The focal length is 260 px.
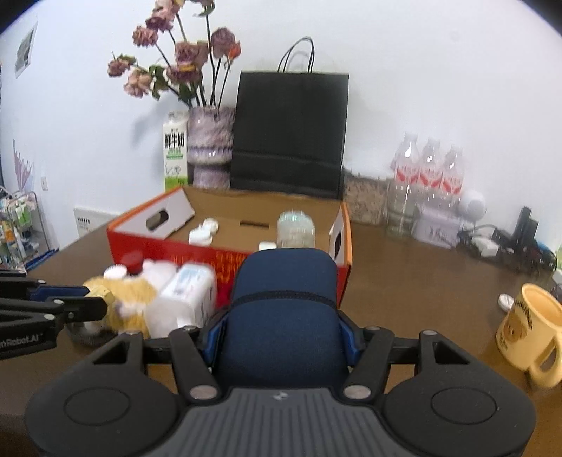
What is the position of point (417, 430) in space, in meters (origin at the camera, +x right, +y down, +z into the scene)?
(0.028, 0.036, 0.040)

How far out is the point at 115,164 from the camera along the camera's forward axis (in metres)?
0.832

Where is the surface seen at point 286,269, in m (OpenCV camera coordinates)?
(0.003, 0.009, 0.147)

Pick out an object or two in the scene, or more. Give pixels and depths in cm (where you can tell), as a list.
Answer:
- red cardboard box (232, 267)
- yellow mug (530, 330)
- dark blue zip case (283, 309): 12.0 cm

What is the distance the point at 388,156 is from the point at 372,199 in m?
0.147

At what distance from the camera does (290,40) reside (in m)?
0.506

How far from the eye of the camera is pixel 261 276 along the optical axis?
145mm

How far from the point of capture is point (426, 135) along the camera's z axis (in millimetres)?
528

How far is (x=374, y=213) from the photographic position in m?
0.561

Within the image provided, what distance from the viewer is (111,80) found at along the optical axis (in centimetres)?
67.1

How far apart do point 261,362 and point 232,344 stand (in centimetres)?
1.6

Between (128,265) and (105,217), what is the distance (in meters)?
0.872

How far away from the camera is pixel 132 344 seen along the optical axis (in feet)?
0.249

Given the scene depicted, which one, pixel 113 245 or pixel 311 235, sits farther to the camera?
pixel 311 235

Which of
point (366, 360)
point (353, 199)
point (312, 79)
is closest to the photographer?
point (366, 360)

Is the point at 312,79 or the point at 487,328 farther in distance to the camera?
the point at 312,79

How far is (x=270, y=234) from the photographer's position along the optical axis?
48.4cm

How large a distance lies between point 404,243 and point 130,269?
504 mm
